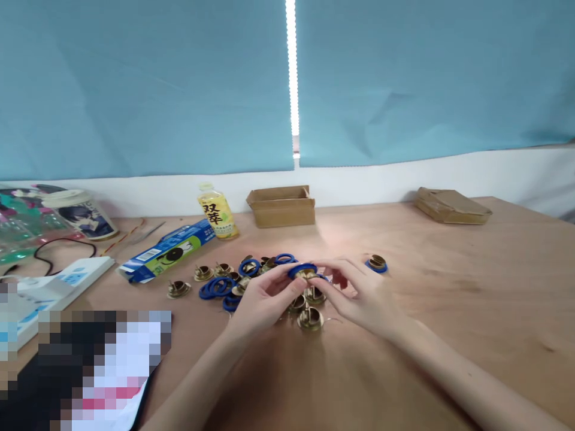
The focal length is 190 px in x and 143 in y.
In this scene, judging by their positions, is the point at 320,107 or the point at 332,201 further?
the point at 332,201

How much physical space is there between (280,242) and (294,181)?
10.52 inches

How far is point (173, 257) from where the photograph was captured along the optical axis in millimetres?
458

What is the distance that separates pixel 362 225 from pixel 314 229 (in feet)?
0.461

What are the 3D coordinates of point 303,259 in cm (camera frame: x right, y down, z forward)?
(3.8, 13.4, 43.6)

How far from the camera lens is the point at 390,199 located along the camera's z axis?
0.640 meters

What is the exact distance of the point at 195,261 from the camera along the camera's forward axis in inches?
18.49

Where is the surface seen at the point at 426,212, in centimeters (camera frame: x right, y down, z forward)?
(43.4, -1.1, 55.7)

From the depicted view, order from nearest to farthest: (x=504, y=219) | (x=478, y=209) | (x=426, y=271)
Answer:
(x=426, y=271), (x=478, y=209), (x=504, y=219)

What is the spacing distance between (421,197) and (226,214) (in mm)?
598

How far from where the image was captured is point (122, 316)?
0.368 m

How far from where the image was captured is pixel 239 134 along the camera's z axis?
1.672ft

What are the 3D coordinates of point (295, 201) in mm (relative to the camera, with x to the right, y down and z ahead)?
(21, -49, 490)

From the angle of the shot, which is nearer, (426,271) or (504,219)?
(426,271)

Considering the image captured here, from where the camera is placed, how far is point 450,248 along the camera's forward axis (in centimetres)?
41.5

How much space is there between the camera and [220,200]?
0.455 meters

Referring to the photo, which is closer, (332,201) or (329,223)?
(329,223)

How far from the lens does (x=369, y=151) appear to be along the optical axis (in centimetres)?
56.3

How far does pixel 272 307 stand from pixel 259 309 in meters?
0.015

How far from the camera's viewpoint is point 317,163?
0.583 m

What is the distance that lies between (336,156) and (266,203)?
29.5 centimetres

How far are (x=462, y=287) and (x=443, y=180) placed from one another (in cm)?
49.4

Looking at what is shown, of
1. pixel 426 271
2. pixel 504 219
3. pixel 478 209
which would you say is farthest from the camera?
pixel 504 219
